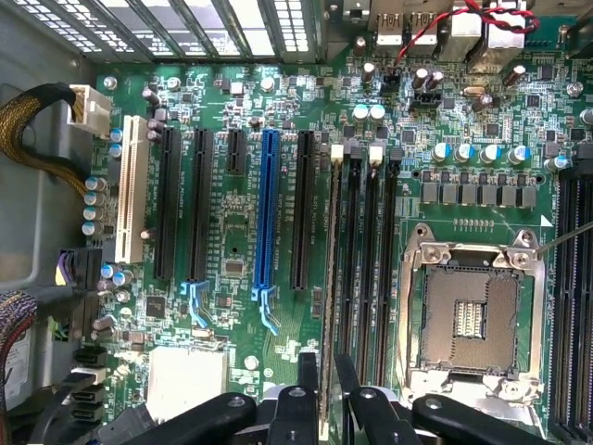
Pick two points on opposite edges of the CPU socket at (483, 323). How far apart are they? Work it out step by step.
Real size ~ 7.7 cm
Edges: (398, 319), (541, 327)
Apparent size = sqrt((541 - 398)**2 + (327 - 319)**2) = 143 px
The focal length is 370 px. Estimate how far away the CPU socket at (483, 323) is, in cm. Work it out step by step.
Depth = focal length * real size / apparent size = 370 * 7.7 / 143 = 19.9 cm
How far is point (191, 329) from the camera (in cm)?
22.0
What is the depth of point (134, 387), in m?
0.223
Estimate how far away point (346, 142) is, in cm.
20.8
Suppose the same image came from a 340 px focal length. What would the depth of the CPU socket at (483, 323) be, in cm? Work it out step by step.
Depth = focal length * real size / apparent size = 340 * 7.7 / 143 = 18.3 cm
